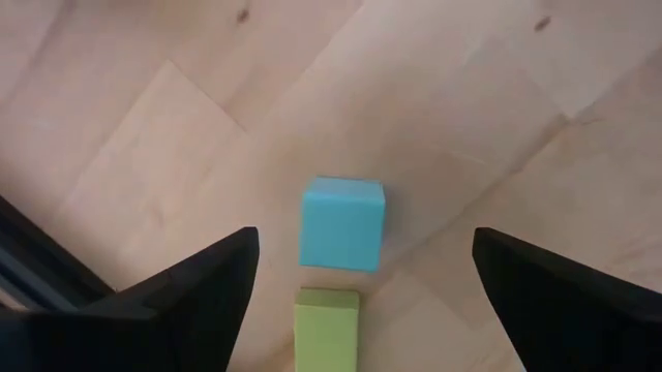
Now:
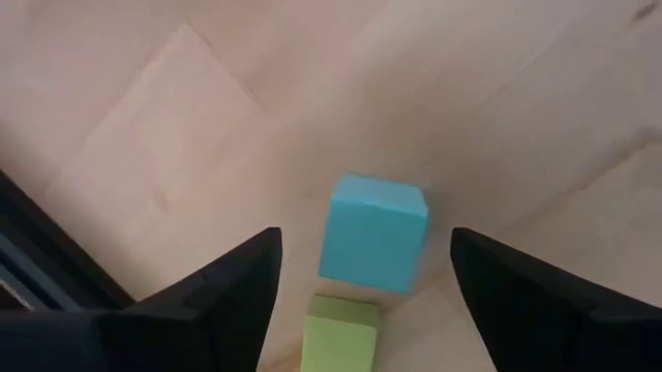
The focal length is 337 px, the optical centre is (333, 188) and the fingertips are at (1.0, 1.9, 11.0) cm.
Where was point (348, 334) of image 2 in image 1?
[332, 317]
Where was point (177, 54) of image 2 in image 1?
[163, 87]
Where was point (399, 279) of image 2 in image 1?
[366, 259]
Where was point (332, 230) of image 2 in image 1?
[305, 222]
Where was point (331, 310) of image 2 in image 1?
[316, 297]
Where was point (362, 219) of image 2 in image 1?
[329, 211]
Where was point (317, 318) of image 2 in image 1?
[304, 306]
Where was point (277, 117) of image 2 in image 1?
[254, 133]
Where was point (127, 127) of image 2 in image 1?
[121, 155]
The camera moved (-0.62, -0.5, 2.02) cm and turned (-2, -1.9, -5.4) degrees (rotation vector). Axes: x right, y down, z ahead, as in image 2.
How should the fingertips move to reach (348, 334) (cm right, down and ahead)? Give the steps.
Same point in image 1: (332, 317)
Lens distortion: small
Corrected for the turn = (332, 317) rotated by (2, 1.9, 5.4) degrees = (332, 304)
Disparity in y = 304 - 334 = -30 px
Pixels from centre = 304 - 188 = 116 px
Depth = (focal length * move down - pixels from centre * move ahead) / disparity = (337 * (-0.5) - 116 * 2.02) / (-30) = (-168.5 - 234.32) / (-30) = -402.82 / (-30) = 13.4 cm
Right of the camera = (x - centre x) * depth / focal length = (348 - 333) * 13.4 / 337 = 0.6 cm
Down from the camera = (y - centre y) * depth / focal length = (334 - 188) * 13.4 / 337 = 5.8 cm
Offset = (right, down, depth) - fingertips = (0.6, 5.8, 13.4) - (1.0, 1.9, 11.0) = (-0.4, 3.9, 2.4) cm
Is that point where the fingertips would close? no
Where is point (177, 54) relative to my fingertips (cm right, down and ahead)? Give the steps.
Same point in image 1: (163, 87)
Lens distortion: small
Corrected for the turn = (163, 87) rotated by (2, 1.9, 5.4) degrees = (186, 61)
Disparity in x = 186 - 177 = 9 px, too small to triangulate
Depth: about 12.6 cm
Right of the camera = (x - centre x) * depth / focal length = (177 - 333) * 12.6 / 337 = -5.8 cm
Down from the camera = (y - centre y) * depth / focal length = (54 - 188) * 12.6 / 337 = -5.0 cm
Offset = (right, down, depth) - fingertips = (-5.8, -5.0, 12.6) - (1.0, 1.9, 11.0) = (-6.8, -6.9, 1.6) cm
Is that point where the fingertips would close? no
